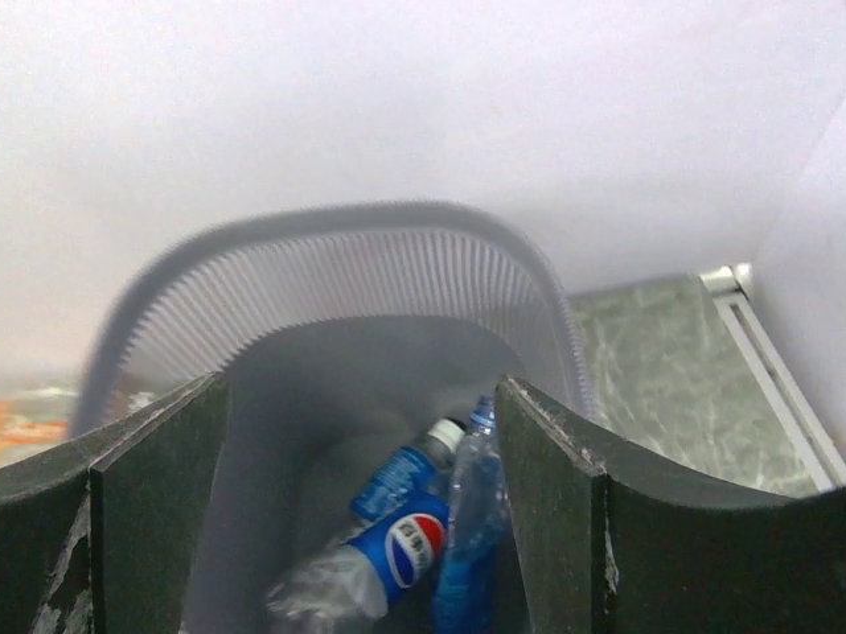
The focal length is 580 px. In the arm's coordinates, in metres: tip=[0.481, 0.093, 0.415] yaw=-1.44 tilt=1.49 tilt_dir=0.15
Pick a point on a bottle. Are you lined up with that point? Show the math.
Bottle: pixel (477, 488)
Going straight down, the gripper lands at: (465, 589)
Gap right in the picture ≈ 0.015 m
Gap up in the picture ≈ 0.061 m
Picture right, in the arm's axes = (cos(yaw), sin(yaw)) = (cos(-1.44), sin(-1.44)) = (0.130, -0.991)
Picture up, in the arm's axes = (-sin(yaw), cos(yaw)) = (0.991, 0.130)
Move = gap right × picture right + gap up × picture up = 0.015 × (0.130, -0.991) + 0.061 × (0.991, 0.130) = (0.062, -0.007) m
Target = tip + move = (0.481, 0.093) + (0.062, -0.007) = (0.543, 0.086) m
Distance to move = √(0.062² + (-0.007)²) = 0.062 m
Lined up (within 0.02 m)? 0.062 ≥ 0.02, so no
